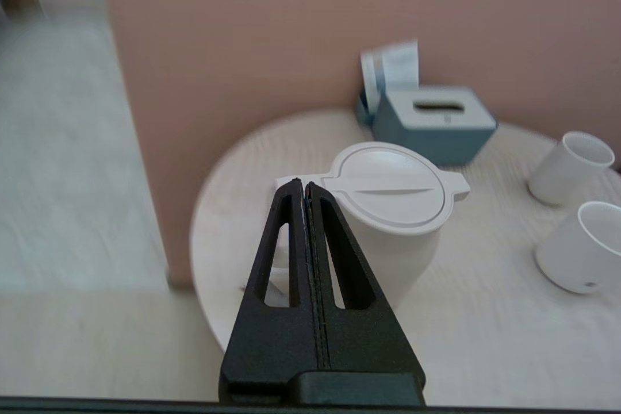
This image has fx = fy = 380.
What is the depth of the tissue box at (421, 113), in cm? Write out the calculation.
Physical span ≈ 18.4 cm
Endpoints: (382, 97), (486, 141)
Apparent span = √((486 - 382)² + (141 - 97)²) = 113 px
Depth = focal length × physical span / apparent span = 380 × 18.4 / 113 = 61.9 cm
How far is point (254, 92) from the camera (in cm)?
71.5
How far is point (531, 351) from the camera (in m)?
0.46
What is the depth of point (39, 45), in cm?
224.7
